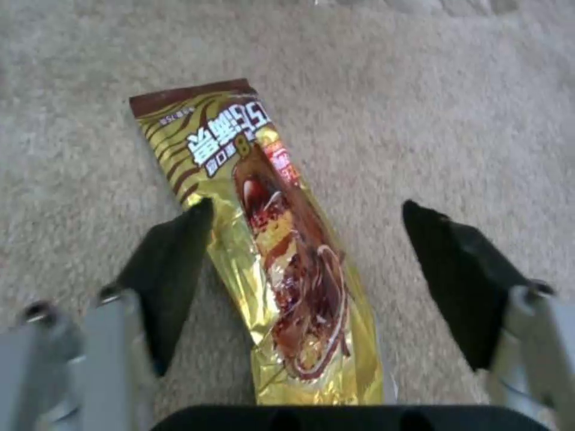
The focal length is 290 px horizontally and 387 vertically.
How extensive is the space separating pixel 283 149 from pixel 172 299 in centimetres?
9.1

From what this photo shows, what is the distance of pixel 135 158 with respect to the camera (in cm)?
15.3

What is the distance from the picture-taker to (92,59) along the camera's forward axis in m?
0.167

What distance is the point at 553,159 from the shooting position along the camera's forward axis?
0.289 m

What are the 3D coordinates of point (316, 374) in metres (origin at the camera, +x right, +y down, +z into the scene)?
(0.011, 0.050, 0.123)

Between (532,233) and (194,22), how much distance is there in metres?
0.288

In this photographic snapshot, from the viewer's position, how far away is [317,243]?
0.143m

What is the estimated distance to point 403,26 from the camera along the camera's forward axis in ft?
0.946

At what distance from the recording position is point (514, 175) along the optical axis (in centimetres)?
25.8

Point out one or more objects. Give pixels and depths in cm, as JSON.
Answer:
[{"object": "snack wrapper", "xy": [269, 239], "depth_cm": 13.7}]

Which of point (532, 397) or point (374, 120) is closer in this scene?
point (532, 397)

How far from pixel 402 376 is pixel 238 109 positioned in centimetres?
14.2

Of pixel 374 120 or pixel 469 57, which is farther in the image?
pixel 469 57

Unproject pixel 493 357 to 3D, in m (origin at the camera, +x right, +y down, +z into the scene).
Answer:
(0.060, 0.031, 0.086)

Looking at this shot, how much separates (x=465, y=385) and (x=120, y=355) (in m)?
0.178

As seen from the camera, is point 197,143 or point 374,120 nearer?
point 197,143

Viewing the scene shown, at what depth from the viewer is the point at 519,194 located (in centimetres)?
24.9

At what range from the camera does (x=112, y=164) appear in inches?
5.85
